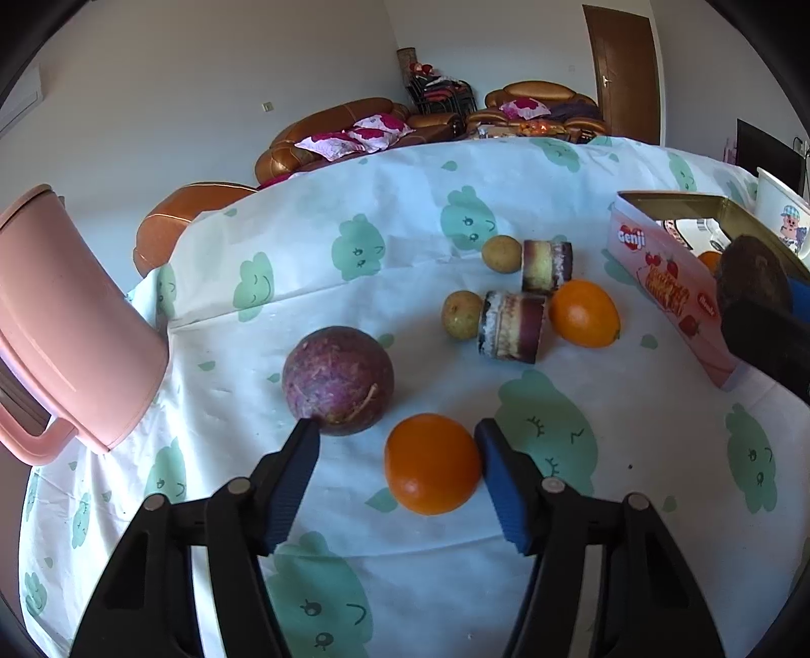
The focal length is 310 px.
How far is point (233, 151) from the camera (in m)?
1.821
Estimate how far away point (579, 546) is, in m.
0.049
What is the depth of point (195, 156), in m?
1.571
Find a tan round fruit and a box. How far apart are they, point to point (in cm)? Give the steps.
Tan round fruit: at (462, 307), depth ≈ 15.5 cm
Box: at (653, 268), depth ≈ 14.3 cm
Offset in the image plane ≈ 13.5 cm
Depth offset = 15.5 - 14.3 = 1.2 cm
Total distance = √(offset in the image plane² + depth offset²) = √(13.5² + 1.2²) = 13.6 cm
